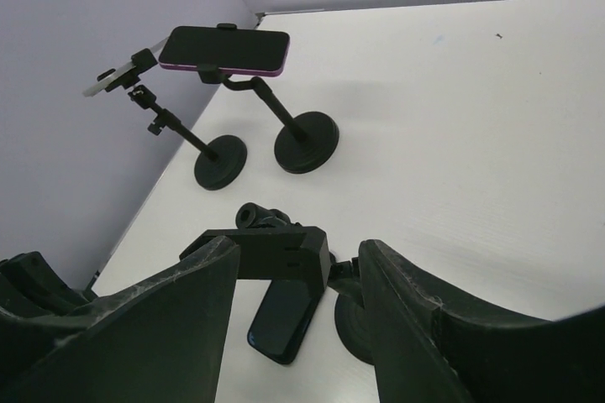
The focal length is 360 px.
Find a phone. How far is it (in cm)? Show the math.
Pixel: (245, 50)
Edges: (164, 47), (285, 54)
Span in the image = √((285 − 164)² + (54 − 47)²) = 121 px
Physical span ≈ 14.6 cm
Distance from the camera = focal length × physical span / span in the image = 360 × 14.6 / 121 = 43.4 cm
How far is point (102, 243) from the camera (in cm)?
74.9
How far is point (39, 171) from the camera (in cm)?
63.1
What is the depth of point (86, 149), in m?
0.682
